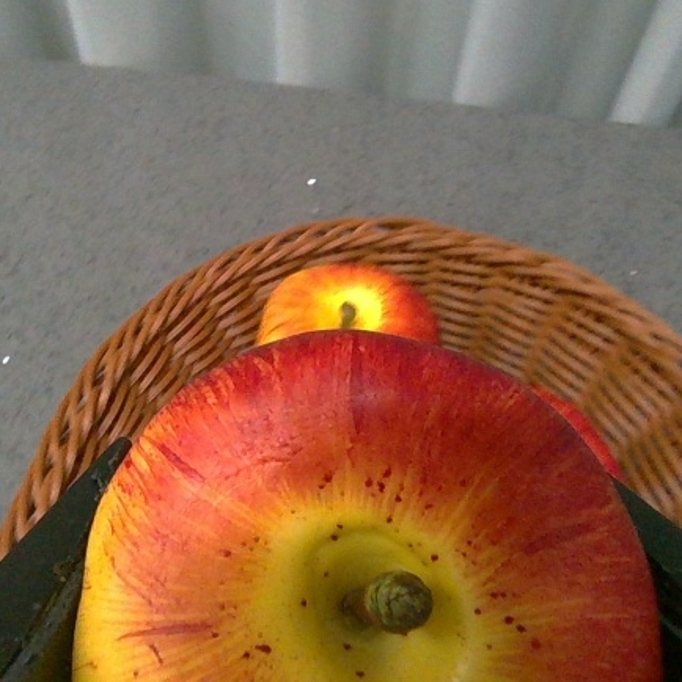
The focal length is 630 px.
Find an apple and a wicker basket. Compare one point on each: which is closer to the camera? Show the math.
Apple: at (357, 505), depth ≈ 6.6 cm
Wicker basket: at (517, 308), depth ≈ 25.4 cm
Depths: 6.6 < 25.4
Answer: apple
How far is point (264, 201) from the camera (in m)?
0.379
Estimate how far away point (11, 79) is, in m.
0.494
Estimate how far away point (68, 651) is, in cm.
7.1
